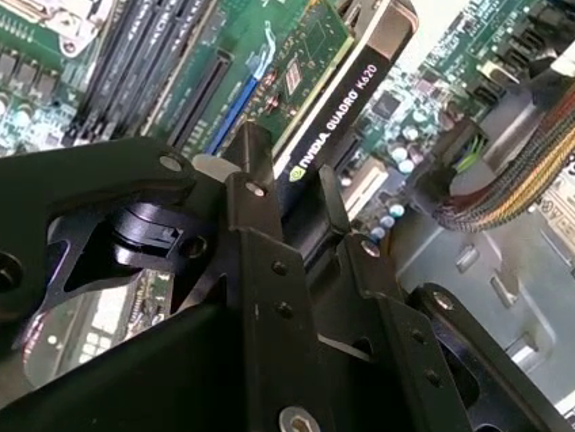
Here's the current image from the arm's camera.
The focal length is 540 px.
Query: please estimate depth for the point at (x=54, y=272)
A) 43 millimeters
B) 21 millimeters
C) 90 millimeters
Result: C
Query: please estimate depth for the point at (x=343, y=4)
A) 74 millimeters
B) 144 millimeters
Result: B
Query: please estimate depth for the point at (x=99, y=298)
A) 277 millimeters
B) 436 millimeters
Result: A
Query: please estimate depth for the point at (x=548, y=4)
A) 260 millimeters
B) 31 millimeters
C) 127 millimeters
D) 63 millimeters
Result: A
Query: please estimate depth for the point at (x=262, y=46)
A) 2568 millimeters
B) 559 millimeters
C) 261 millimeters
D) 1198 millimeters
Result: C
